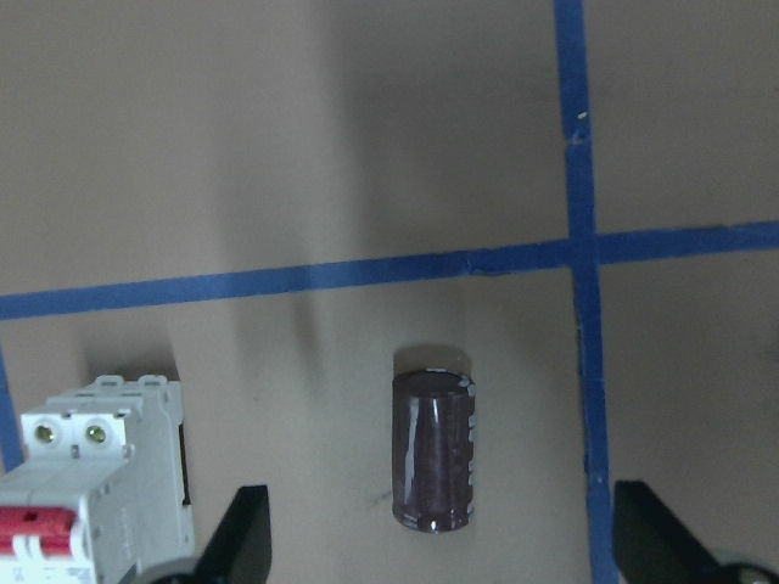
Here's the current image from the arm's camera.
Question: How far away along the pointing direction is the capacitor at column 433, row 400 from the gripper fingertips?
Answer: 3.6 cm

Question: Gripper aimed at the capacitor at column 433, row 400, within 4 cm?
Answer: yes

